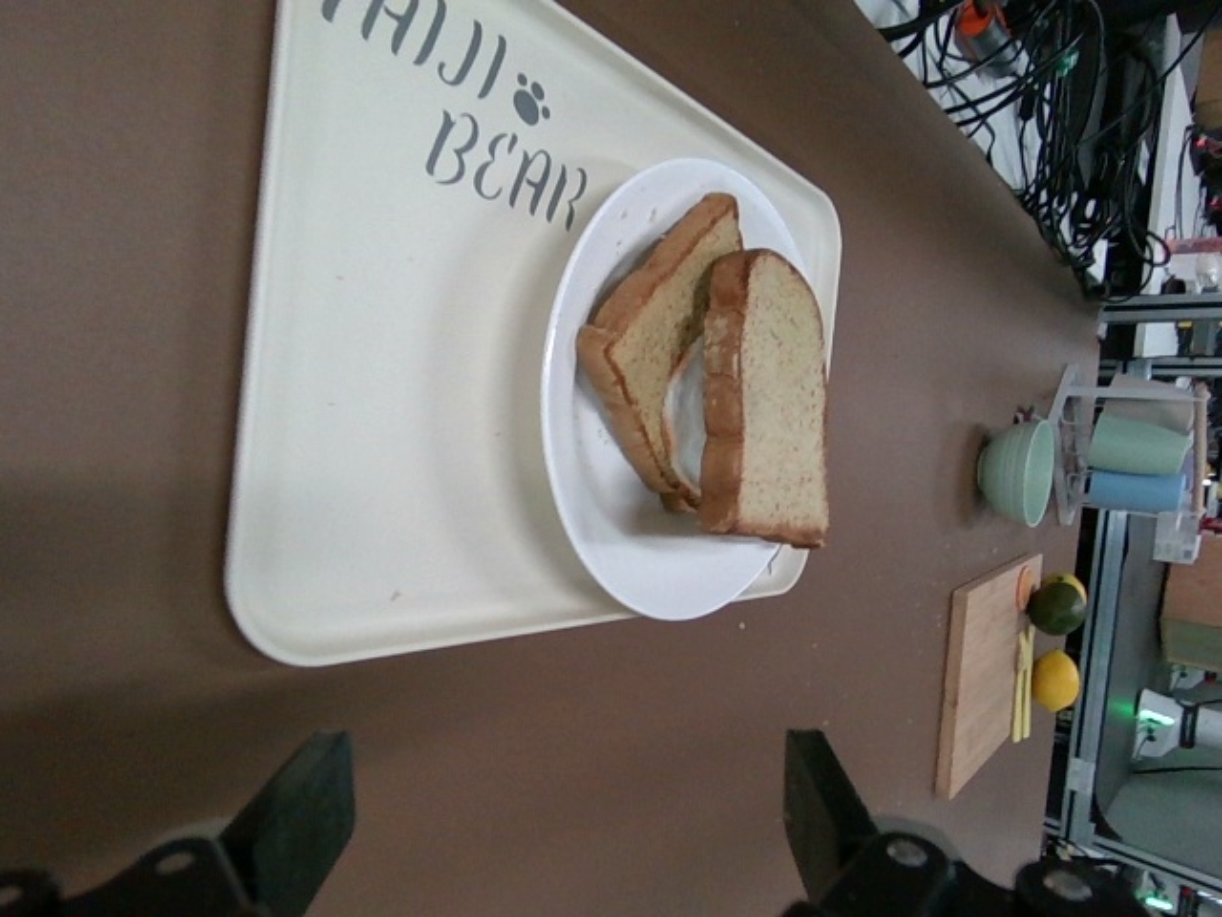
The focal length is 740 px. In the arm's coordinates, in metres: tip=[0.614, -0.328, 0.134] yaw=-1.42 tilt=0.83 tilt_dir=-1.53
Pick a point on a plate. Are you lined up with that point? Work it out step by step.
Plate: pixel (673, 572)
Going straight down, the gripper lands at: (299, 607)
Offset right in the image ≈ 0.191 m
Offset up in the image ≈ -0.032 m (as if seen from straight overhead; perspective puts the point's pixel above the landing spot)
Image right, in the arm's axes = (cos(yaw), sin(yaw)) = (cos(-1.42), sin(-1.42)) = (0.150, -0.989)
Image up, in the arm's axes = (-sin(yaw), cos(yaw)) = (0.989, 0.150)
Move = offset right · image right + offset up · image up = 0.191 · (0.150, -0.989) + (-0.032) · (0.989, 0.150) = (-0.003, -0.194) m
Goal = tip + move = (0.614, -0.328) + (-0.003, -0.194) = (0.611, -0.522) m
Distance to move = √((-0.003)² + (-0.194)²) = 0.194 m
Lined up (within 0.02 m)? 0.194 ≥ 0.02, so no
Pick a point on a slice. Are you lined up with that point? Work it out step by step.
Slice: pixel (766, 381)
Going straight down, the gripper lands at: (299, 607)
Offset right in the image ≈ 0.197 m
Offset up in the image ≈ 0.068 m
Image right, in the arm's axes = (cos(yaw), sin(yaw)) = (cos(-1.42), sin(-1.42)) = (0.150, -0.989)
Image up, in the arm's axes = (-sin(yaw), cos(yaw)) = (0.989, 0.150)
Move = offset right · image right + offset up · image up = 0.197 · (0.150, -0.989) + 0.068 · (0.989, 0.150) = (0.097, -0.185) m
Goal = tip + move = (0.614, -0.328) + (0.097, -0.185) = (0.711, -0.513) m
Distance to move = √(0.097² + (-0.185)²) = 0.209 m
Lined up (within 0.02 m)? 0.209 ≥ 0.02, so no
